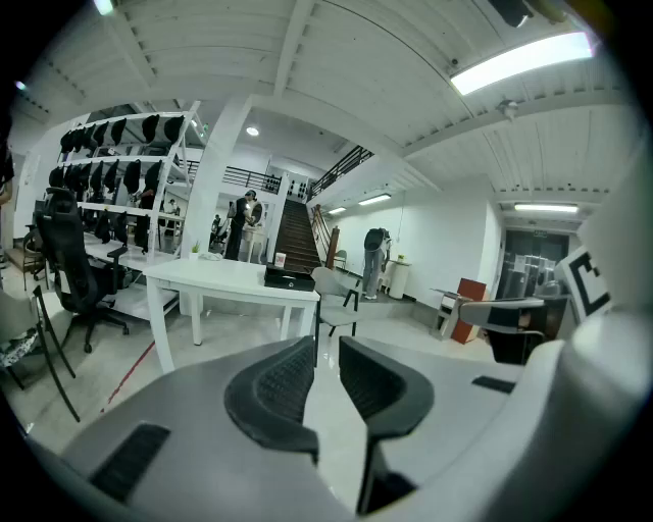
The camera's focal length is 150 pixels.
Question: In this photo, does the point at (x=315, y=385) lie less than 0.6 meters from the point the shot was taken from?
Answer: Nope

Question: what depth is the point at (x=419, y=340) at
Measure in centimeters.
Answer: The depth is 201.2 centimeters.

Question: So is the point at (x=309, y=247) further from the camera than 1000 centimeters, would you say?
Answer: Nope

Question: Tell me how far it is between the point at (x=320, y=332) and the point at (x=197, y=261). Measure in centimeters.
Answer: ~153.4 centimeters

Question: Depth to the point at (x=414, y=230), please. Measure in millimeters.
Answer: Depth: 3216 millimeters.

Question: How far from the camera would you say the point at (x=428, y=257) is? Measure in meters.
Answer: 2.870 meters.

